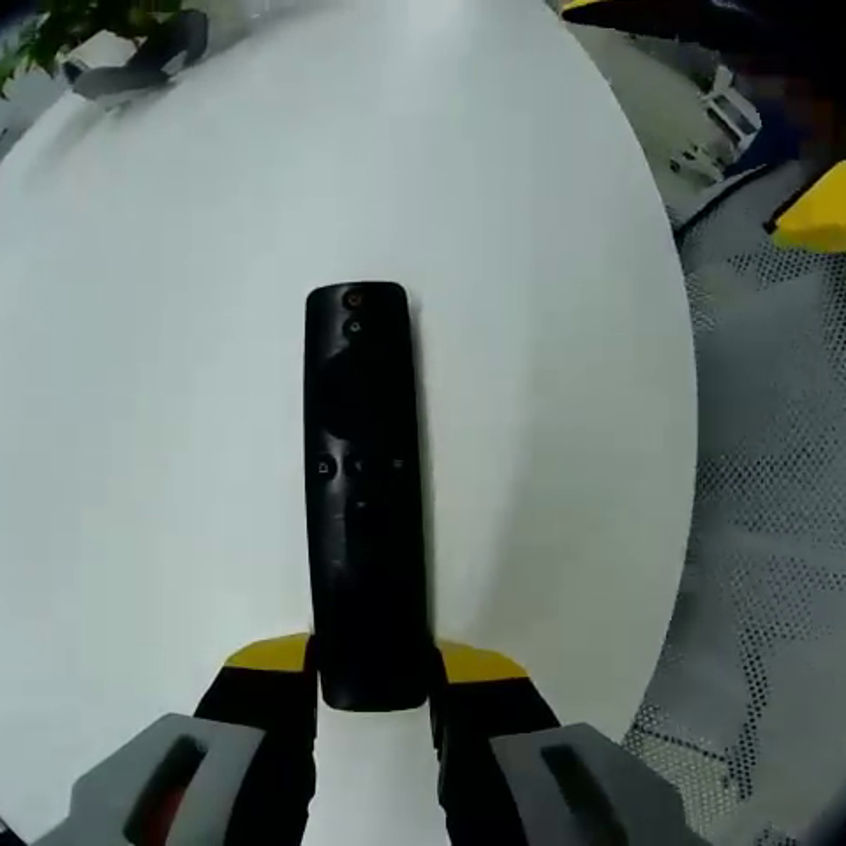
<question>Edge to edge, how wide is the dark remote control (mm)?</question>
<answer>35 mm</answer>
<question>Distance of the dark remote control from the lens (mm)?</question>
<answer>104 mm</answer>
